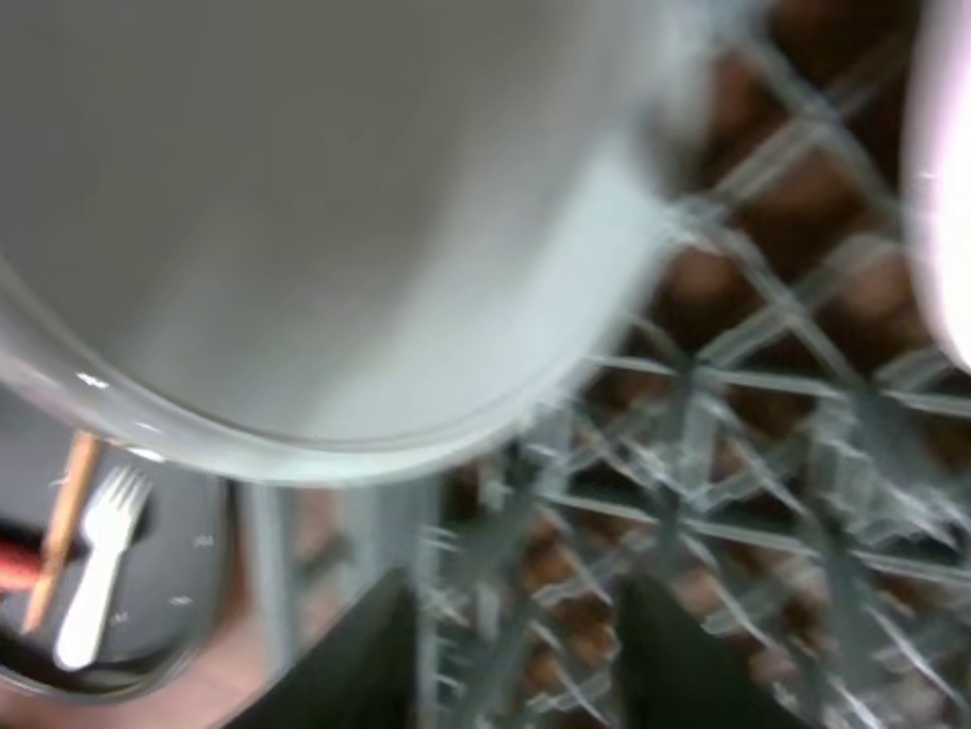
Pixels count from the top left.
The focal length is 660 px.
> Estimate depth: the fork. In cm, please.
From the lens, the fork is about 36.0cm away.
> Does the fork lie on the left-hand or right-hand side of the gripper?
In this image, the fork sits on the gripper's left.
